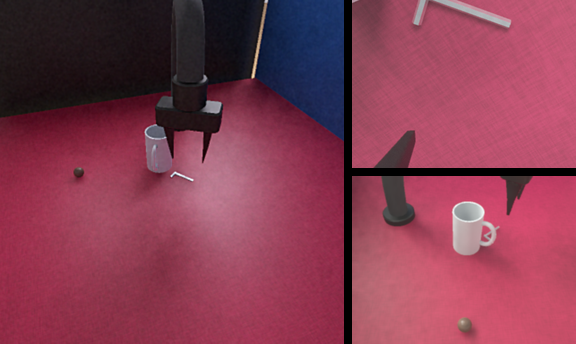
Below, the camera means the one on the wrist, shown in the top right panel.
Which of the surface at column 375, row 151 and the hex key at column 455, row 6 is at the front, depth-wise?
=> the hex key at column 455, row 6
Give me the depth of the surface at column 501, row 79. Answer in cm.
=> ~21.7cm
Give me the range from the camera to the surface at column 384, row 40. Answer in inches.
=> ~8.2in
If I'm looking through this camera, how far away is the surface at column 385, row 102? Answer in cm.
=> ~22.8cm
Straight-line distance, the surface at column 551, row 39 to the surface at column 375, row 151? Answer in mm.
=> ~155mm
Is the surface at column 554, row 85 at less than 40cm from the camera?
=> yes
